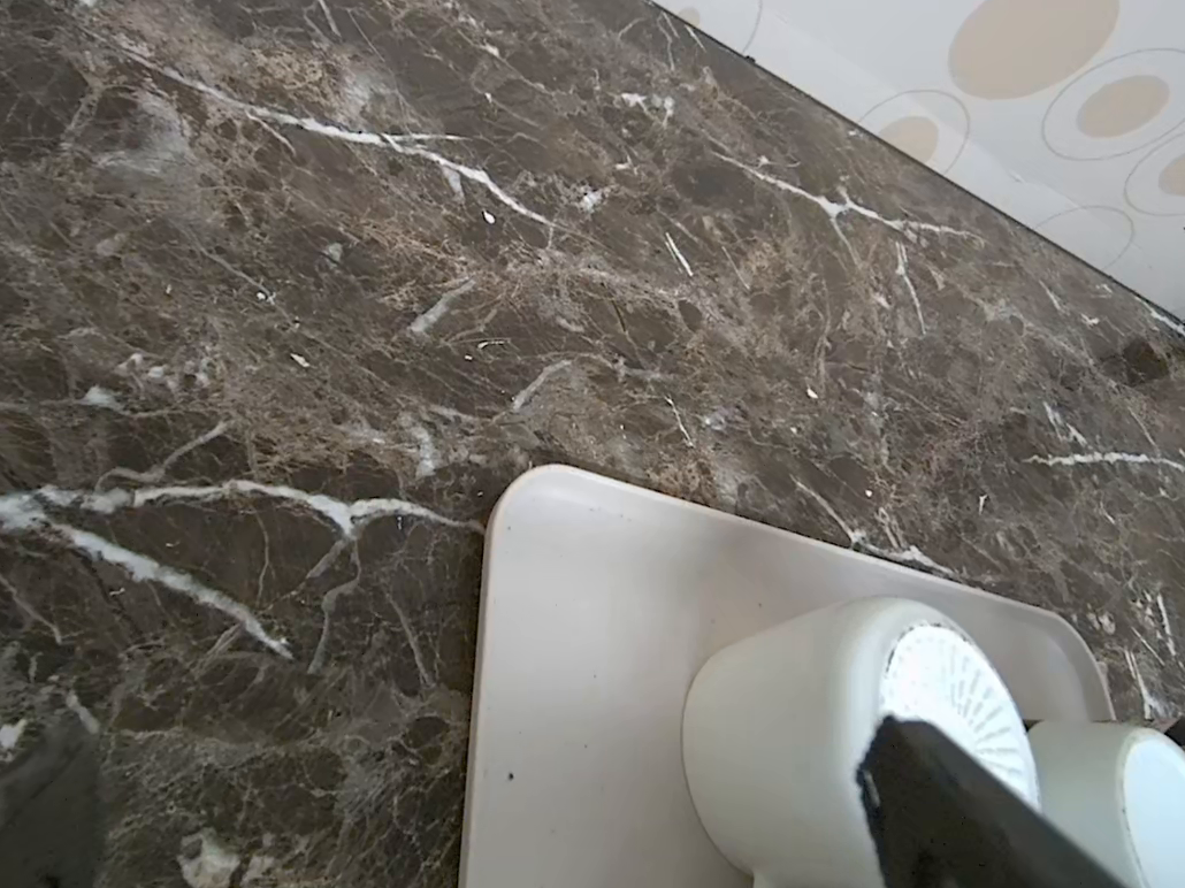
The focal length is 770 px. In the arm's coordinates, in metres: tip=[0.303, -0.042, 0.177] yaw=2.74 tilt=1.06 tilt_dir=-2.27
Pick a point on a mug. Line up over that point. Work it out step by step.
Mug: at (792, 698)
Where the gripper would land: (205, 803)
Offset right in the picture ≈ 0.171 m
Offset up in the picture ≈ 0.026 m
Picture right, in the arm's axes = (cos(yaw), sin(yaw)) = (cos(2.74), sin(2.74)) = (-0.920, 0.391)
Picture up, in the arm's axes = (-sin(yaw), cos(yaw)) = (-0.391, -0.920)
Move = offset right × picture right + offset up × picture up = 0.171 × (-0.920, 0.391) + 0.026 × (-0.391, -0.920) = (-0.167, 0.043) m
Target = tip + move = (0.303, -0.042) + (-0.167, 0.043) = (0.136, 0.001) m
Length of the move = √((-0.167)² + 0.043²) = 0.172 m
Lined up before moving (within 0.02 m)? 0.172 ≥ 0.02, so no
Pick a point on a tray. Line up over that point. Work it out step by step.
Tray: at (631, 579)
Where the gripper would land: (205, 803)
Offset right in the picture ≈ 0.156 m
Offset up in the picture ≈ 0.074 m
Picture right, in the arm's axes = (cos(yaw), sin(yaw)) = (cos(2.74), sin(2.74)) = (-0.920, 0.391)
Picture up, in the arm's axes = (-sin(yaw), cos(yaw)) = (-0.391, -0.920)
Move = offset right × picture right + offset up × picture up = 0.156 × (-0.920, 0.391) + 0.074 × (-0.391, -0.920) = (-0.172, -0.007) m
Target = tip + move = (0.303, -0.042) + (-0.172, -0.007) = (0.131, -0.049) m
Length of the move = √((-0.172)² + (-0.007)²) = 0.172 m
Lined up before moving (within 0.02 m)? 0.172 ≥ 0.02, so no
